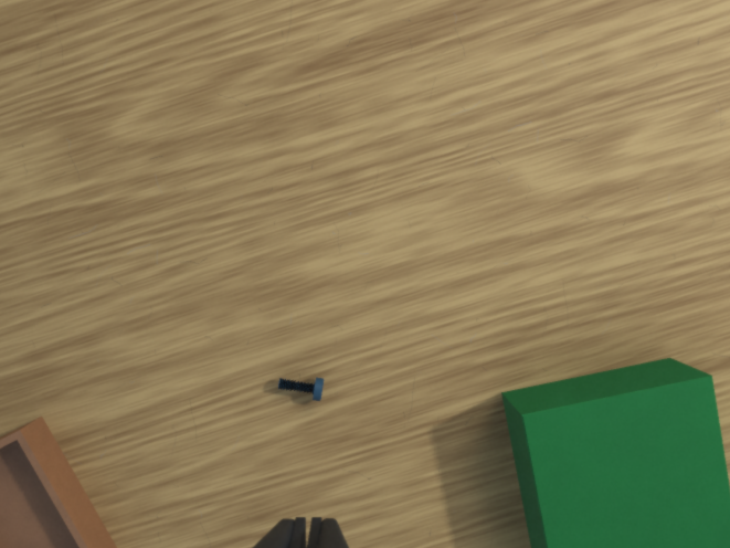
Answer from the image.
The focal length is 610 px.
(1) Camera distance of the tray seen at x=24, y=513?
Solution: 16.1 in
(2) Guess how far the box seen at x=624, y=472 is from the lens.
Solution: 14.5 in
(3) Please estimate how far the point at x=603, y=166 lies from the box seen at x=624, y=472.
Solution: 7.6 in
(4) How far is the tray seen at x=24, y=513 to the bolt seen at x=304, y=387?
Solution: 8.3 in
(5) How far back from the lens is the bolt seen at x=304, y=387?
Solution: 15.7 in
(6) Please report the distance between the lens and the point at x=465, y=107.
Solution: 15.6 in
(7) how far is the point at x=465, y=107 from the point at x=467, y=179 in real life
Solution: 1.8 in
